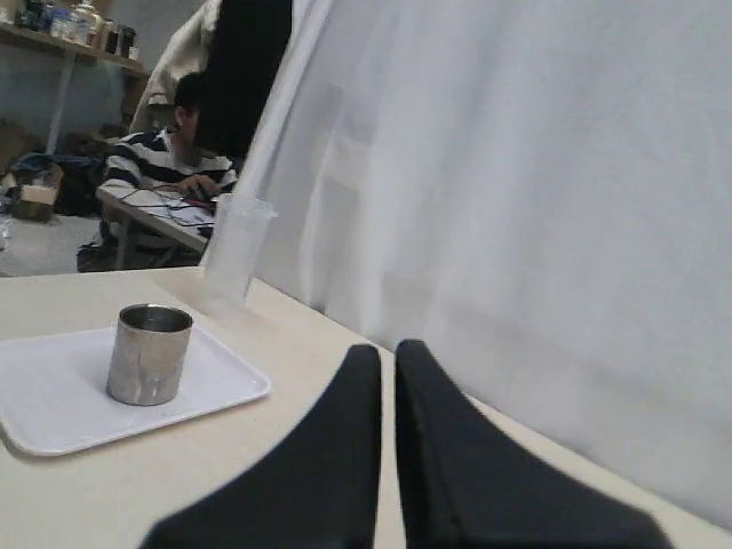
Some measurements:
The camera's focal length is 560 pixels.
Query: Splitting the image down the middle and listing items per half, on which half's list, right or left, does the white tray at x=57, y=408 not appear?
(a) left
(b) right
Result: b
Query: Gust hitting the cup on its outward-facing side: would it move left or right in the photo?
(a) left
(b) right
Result: b
